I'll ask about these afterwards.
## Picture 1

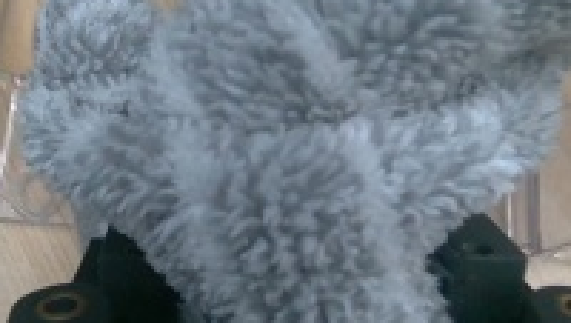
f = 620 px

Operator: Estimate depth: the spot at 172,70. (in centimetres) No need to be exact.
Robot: 8 centimeters.
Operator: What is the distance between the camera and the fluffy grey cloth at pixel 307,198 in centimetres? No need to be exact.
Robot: 7 centimeters.
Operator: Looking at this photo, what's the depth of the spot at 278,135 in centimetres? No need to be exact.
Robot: 7 centimeters.
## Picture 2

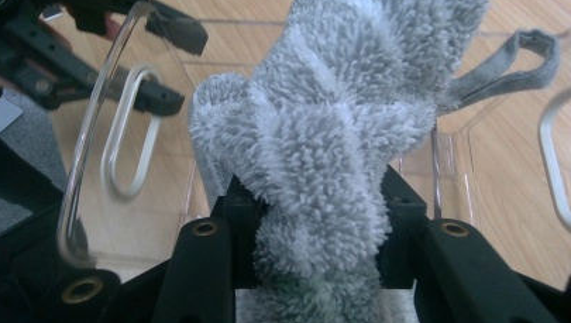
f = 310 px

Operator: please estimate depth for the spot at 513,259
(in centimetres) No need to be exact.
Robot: 25 centimeters.
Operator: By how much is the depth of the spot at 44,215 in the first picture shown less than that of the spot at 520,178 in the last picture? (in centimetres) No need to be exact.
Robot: 10 centimeters.
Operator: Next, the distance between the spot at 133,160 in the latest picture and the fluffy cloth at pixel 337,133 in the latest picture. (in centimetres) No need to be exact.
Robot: 26 centimeters.
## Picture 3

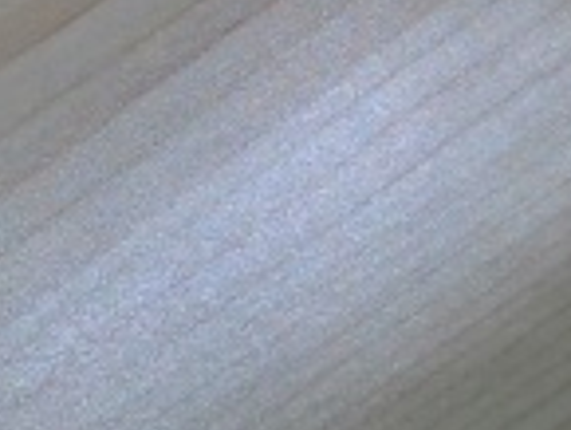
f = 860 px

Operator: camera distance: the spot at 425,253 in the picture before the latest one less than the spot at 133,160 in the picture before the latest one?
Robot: Yes.
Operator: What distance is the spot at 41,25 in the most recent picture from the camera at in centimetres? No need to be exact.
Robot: 11 centimeters.
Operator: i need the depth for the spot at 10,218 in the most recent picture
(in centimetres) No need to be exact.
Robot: 10 centimeters.
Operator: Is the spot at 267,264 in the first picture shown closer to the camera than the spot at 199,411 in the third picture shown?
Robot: Yes.
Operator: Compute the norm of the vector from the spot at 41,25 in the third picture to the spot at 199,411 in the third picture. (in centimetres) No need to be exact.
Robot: 6 centimeters.
